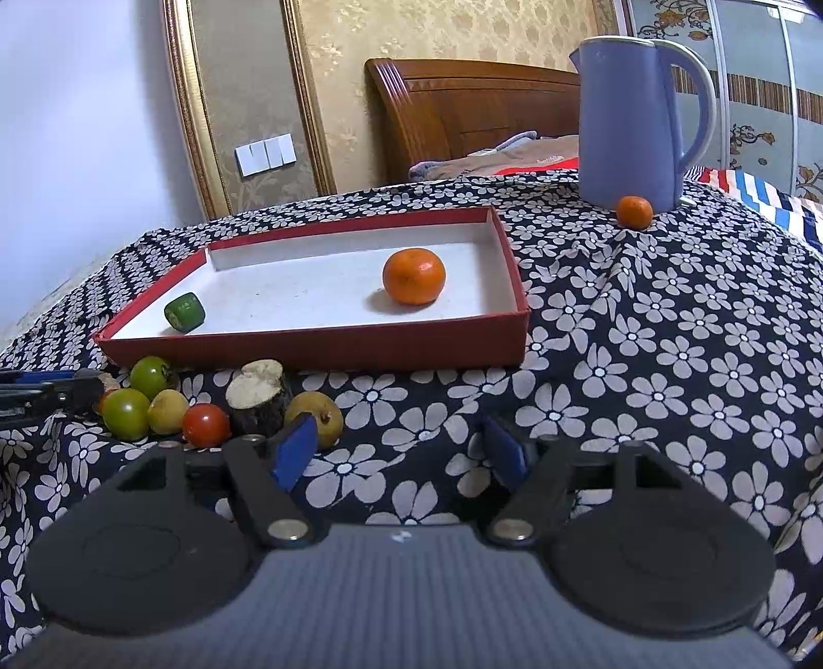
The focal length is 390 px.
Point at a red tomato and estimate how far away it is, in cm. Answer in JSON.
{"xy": [207, 428], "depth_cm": 17.6}
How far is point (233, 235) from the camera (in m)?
0.562
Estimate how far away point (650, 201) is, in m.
0.389
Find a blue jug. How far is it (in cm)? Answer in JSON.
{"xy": [632, 152], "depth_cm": 37.4}
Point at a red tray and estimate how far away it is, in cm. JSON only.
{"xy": [298, 296], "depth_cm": 31.4}
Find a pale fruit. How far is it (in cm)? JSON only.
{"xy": [329, 421], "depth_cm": 17.0}
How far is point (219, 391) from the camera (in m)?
0.214
